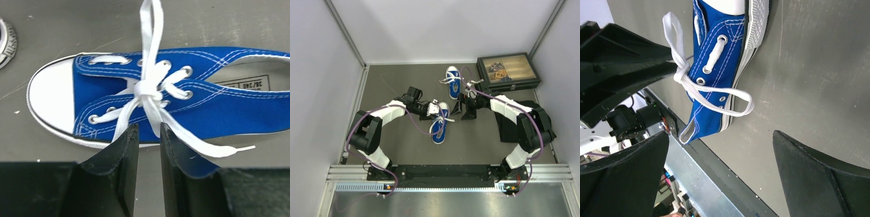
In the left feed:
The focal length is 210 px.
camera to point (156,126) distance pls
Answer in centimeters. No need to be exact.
Around 15 cm.
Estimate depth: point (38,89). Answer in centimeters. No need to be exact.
Its depth is about 19 cm.
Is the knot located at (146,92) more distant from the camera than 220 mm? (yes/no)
no
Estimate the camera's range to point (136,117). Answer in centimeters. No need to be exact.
I'd say 18 cm.
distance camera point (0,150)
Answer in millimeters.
The depth is 238 mm.
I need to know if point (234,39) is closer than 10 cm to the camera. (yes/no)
no
